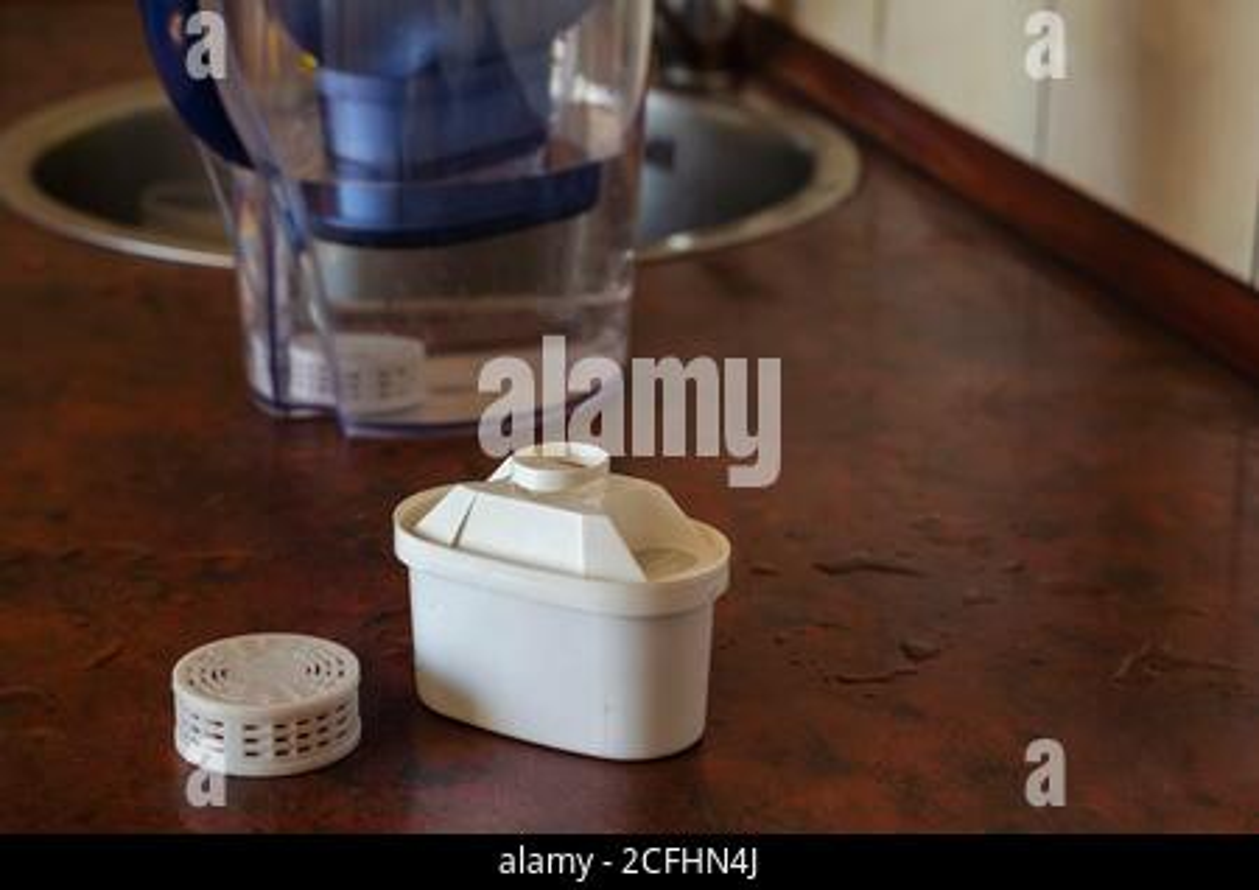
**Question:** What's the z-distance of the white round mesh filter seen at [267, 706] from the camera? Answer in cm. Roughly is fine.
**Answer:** 103 cm

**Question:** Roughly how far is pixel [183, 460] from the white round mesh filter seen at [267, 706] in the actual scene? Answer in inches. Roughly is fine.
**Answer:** 10 in

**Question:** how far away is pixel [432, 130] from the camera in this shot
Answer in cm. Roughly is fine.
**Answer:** 127 cm

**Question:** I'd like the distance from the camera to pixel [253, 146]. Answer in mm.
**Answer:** 1288 mm

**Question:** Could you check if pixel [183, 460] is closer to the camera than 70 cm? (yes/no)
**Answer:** No

